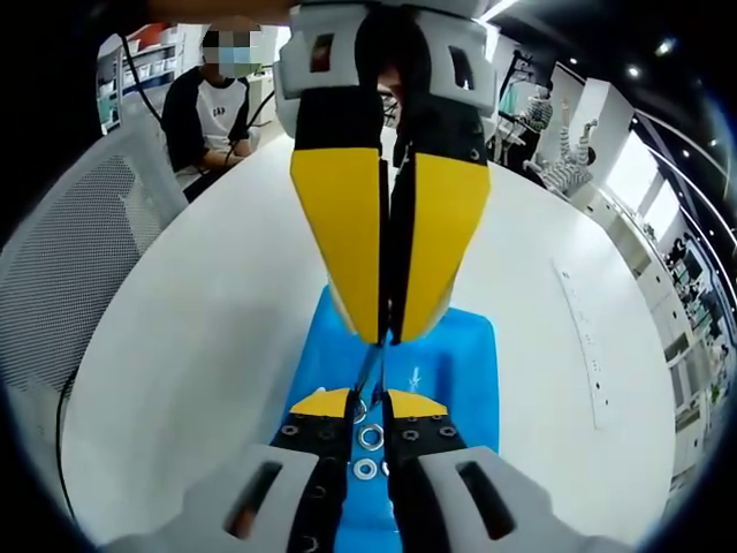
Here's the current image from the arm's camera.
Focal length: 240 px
quick q: point (272, 156) under 80 centimetres from the cam?
Answer: yep
I want to know how far the washers at (372, 436) is from the camera. I need it in cm.
Answer: around 14.1 centimetres
Is point (485, 305) in excess of 20 centimetres from the lens?
Answer: yep
Depth reading at point (562, 356) (cm)?
Answer: around 21.4 centimetres
How much more remote from the camera is point (256, 95) than point (551, 242) (cm)?
Answer: around 178.2 centimetres
More than 31 centimetres between the camera and point (198, 164)?
Answer: yep
